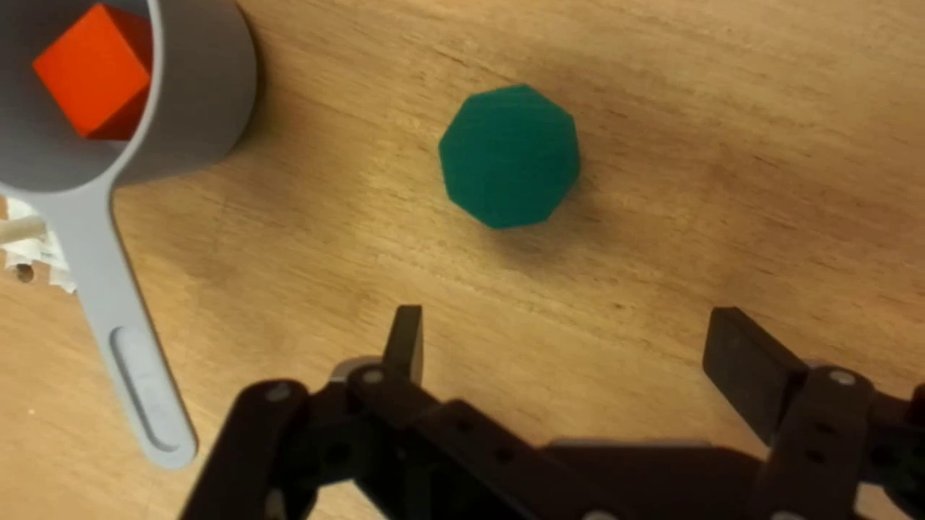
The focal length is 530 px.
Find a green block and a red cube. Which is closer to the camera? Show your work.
Green block: at (509, 157), depth ≈ 14.0 cm
Red cube: at (93, 72), depth ≈ 16.3 cm
Comparison: 14.0 < 16.3
Answer: green block
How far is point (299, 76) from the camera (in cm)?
18.9
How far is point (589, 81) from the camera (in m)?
0.172
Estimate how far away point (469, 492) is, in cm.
8.2
